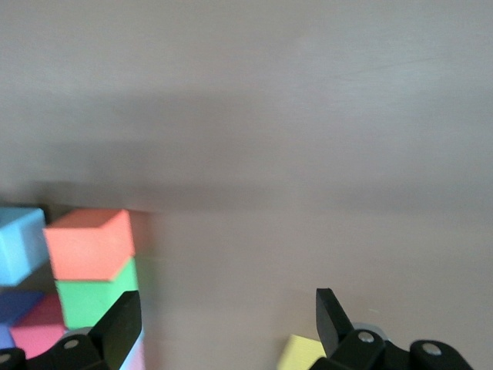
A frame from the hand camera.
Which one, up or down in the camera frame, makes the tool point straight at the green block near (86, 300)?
Down
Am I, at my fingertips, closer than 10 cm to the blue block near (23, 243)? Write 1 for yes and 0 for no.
0
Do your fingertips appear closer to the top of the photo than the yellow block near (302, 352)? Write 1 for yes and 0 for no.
1
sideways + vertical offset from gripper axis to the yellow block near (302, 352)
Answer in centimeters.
Right: 8.1 cm, down: 17.6 cm
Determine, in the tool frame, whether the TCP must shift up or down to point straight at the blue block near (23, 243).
Down
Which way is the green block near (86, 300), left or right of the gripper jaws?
Left
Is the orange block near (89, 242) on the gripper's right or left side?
Left
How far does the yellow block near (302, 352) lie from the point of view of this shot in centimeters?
About 37.7 cm
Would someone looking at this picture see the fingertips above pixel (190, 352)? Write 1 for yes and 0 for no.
1
